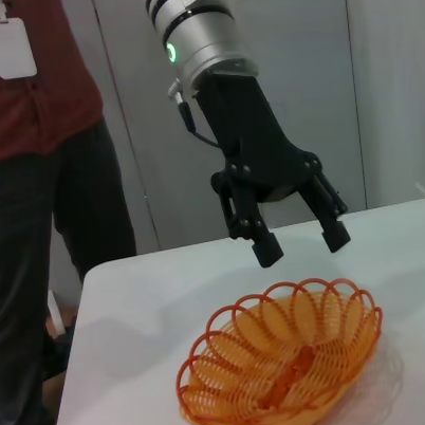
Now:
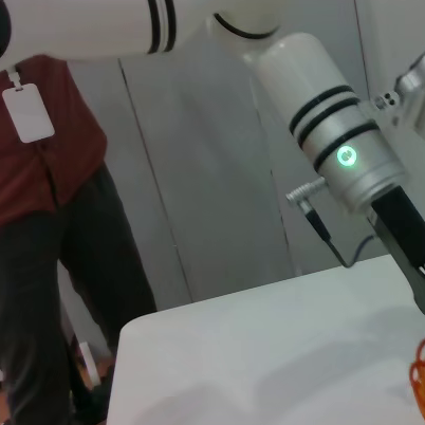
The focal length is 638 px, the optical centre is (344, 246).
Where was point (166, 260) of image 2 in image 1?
[136, 211]
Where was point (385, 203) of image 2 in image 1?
moved
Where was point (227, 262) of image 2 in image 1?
[199, 216]
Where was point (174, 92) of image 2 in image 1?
[149, 36]
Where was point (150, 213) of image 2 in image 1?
[120, 161]
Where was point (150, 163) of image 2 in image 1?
[121, 109]
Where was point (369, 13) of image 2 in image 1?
out of view
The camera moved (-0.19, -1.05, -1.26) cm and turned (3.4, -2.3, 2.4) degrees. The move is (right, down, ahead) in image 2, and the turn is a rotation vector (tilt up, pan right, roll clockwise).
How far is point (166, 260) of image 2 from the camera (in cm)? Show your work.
Match in image 1: (136, 211)
Lens distortion: small
Corrected for the turn = (136, 211) rotated by (-3.4, 2.3, -2.4) degrees = (164, 257)
Shift in y = 257 − 260 = -3 px, too small to triangulate
Estimated depth ≈ 212.9 cm
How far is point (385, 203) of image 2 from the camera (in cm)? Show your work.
Match in image 1: it moved, so can't triangulate
Estimated depth ≈ 47.1 cm
